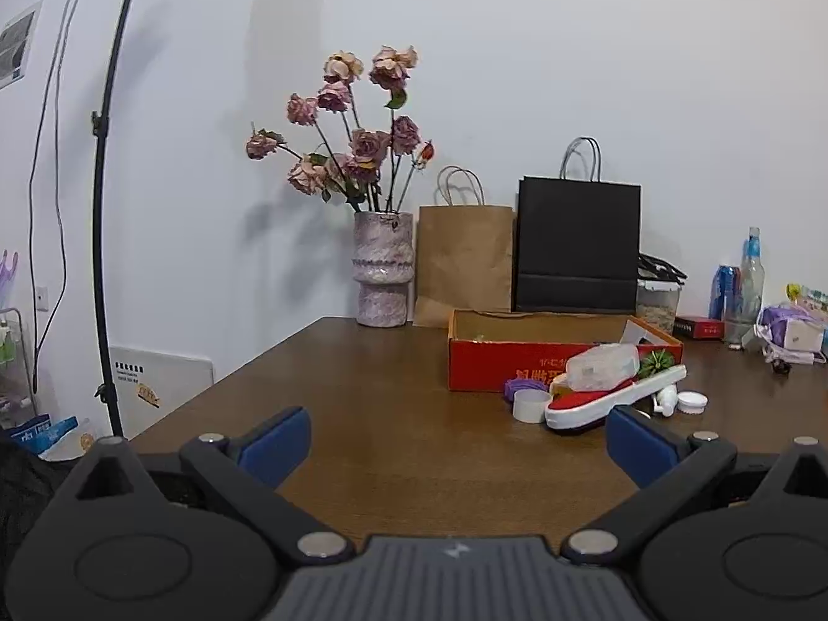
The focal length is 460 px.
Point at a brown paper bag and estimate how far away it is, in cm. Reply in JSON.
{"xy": [463, 244], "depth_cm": 97.4}
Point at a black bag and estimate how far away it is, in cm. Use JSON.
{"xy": [577, 236], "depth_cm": 90.9}
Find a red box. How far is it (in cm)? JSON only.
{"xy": [697, 327], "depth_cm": 92.0}
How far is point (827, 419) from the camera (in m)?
0.46
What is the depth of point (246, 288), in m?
1.08
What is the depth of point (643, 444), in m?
0.11
